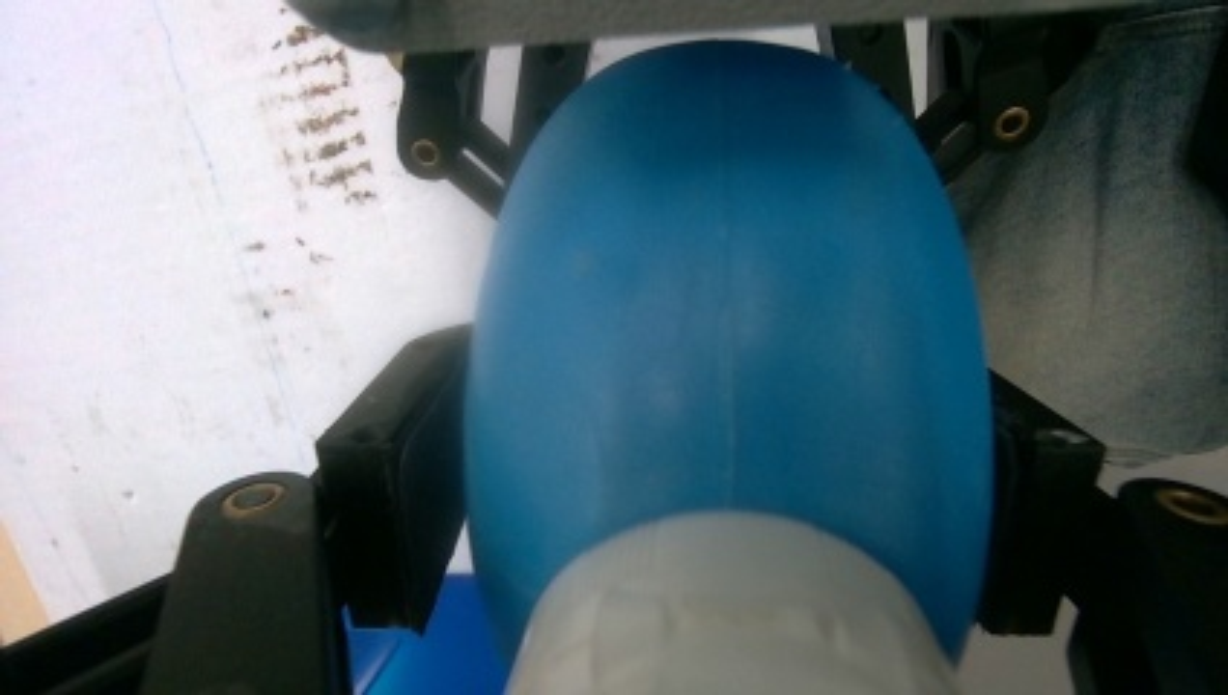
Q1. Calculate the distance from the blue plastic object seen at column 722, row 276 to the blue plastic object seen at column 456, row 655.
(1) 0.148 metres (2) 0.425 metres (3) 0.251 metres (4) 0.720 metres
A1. (3)

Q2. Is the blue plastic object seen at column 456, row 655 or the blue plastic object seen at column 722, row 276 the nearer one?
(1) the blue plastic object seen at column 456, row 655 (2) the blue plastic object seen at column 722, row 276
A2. (2)

